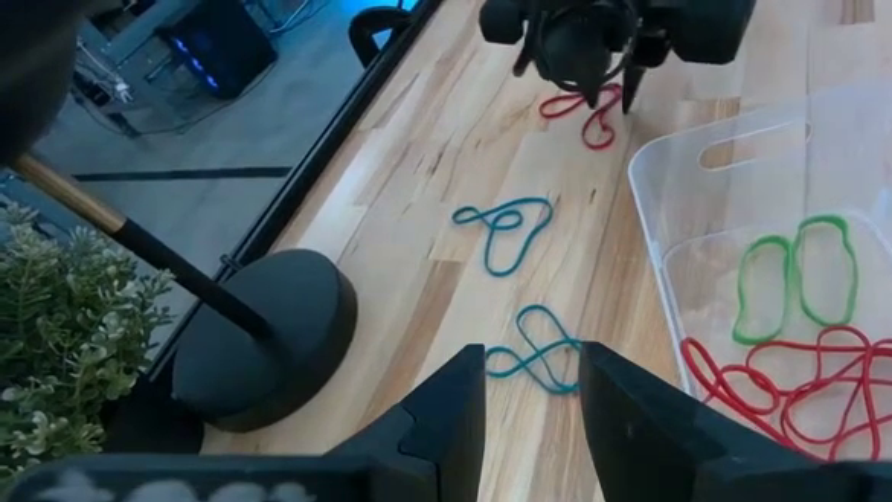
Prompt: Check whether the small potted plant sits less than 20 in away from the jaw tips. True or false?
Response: true

